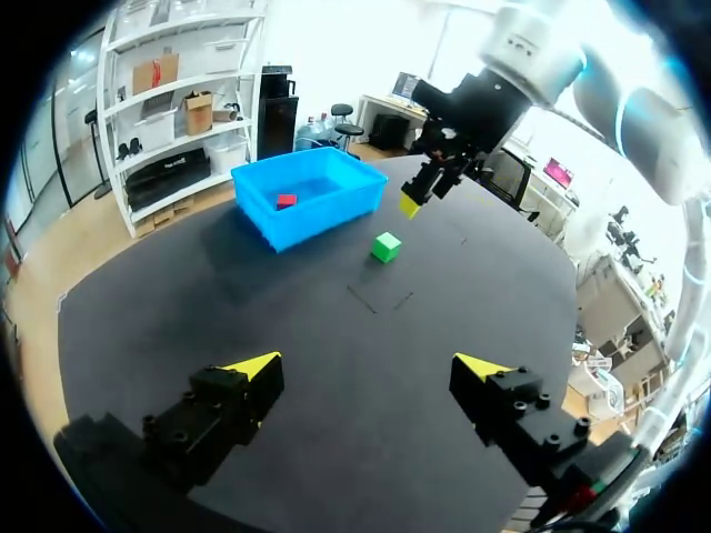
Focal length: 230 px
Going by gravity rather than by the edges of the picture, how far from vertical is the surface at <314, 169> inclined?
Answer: 5 deg
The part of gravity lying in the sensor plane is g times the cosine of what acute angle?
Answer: 46 deg
